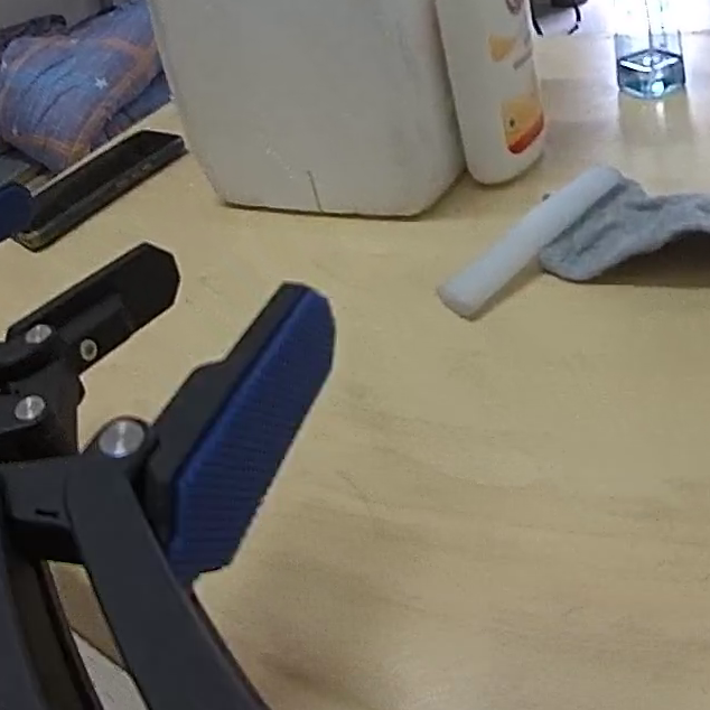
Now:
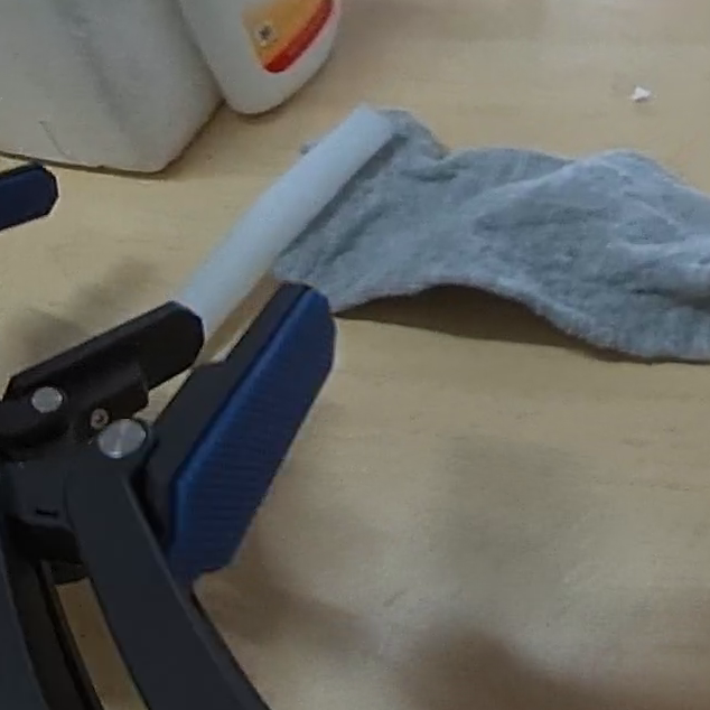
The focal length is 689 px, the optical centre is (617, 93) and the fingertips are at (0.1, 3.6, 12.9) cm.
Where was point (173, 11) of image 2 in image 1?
[446, 99]
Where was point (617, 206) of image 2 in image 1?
out of view
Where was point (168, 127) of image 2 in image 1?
[431, 181]
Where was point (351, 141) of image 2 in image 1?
[589, 184]
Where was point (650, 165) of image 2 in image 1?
out of view
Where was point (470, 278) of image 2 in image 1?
[701, 227]
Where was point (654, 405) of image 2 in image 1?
out of view
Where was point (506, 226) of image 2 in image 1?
out of view
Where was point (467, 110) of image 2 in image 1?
[655, 181]
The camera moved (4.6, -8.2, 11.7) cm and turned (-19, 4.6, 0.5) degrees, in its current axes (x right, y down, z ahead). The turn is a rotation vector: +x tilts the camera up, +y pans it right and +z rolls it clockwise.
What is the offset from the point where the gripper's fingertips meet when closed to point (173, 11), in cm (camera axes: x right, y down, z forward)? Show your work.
Same point in image 1: (446, 99)
Lens distortion: too large to triangulate
Depth by eye ≈ 22.2 cm
Right of the camera ≈ -17.0 cm
Down from the camera ≈ -3.1 cm
Offset = (right, down, depth) - fingertips = (-17.0, -3.1, 22.2) - (0.1, 3.6, 12.9) = (-17.1, -6.7, 9.3) cm
Between the fingers? no
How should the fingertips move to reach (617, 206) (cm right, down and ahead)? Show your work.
Same point in image 1: out of view, so can't triangulate
Depth by eye ≈ 18.4 cm
Right of the camera = (x - centre x) * depth / focal length = (617 - 617) * 18.4 / 689 = 0.0 cm
Down from the camera = (y - centre y) * depth / focal length = (206 - 93) * 18.4 / 689 = 3.0 cm
Offset = (right, down, depth) - fingertips = (0.0, 3.0, 18.4) - (0.1, 3.6, 12.9) = (-0.1, -0.6, 5.5) cm
Between the fingers? no
